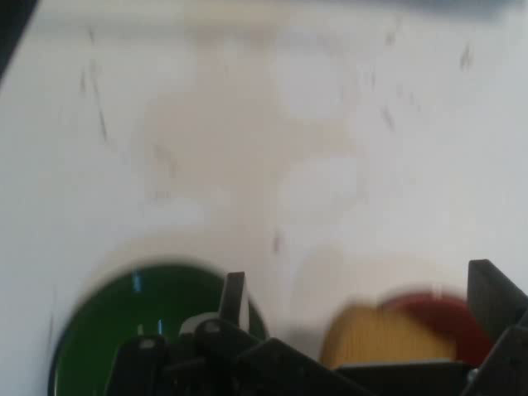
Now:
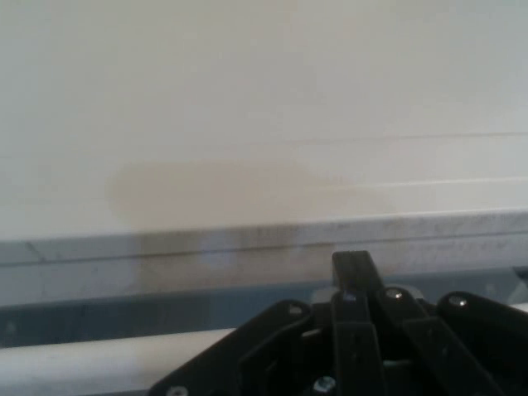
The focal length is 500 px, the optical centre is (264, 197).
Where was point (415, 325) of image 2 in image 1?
on the gripper
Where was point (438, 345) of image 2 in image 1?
on the gripper
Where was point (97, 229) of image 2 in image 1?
out of view
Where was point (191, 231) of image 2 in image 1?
out of view
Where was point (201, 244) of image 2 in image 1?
out of view
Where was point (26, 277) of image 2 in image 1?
out of view
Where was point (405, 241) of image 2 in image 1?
out of view
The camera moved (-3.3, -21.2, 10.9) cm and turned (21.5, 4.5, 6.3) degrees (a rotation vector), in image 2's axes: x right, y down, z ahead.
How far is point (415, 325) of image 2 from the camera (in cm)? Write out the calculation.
Match in image 1: it moves with the camera, so can't triangulate
Depth by eye ≈ 11.7 cm
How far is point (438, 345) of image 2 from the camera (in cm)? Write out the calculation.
Match in image 1: it moves with the camera, so can't triangulate
Depth by eye ≈ 10.9 cm
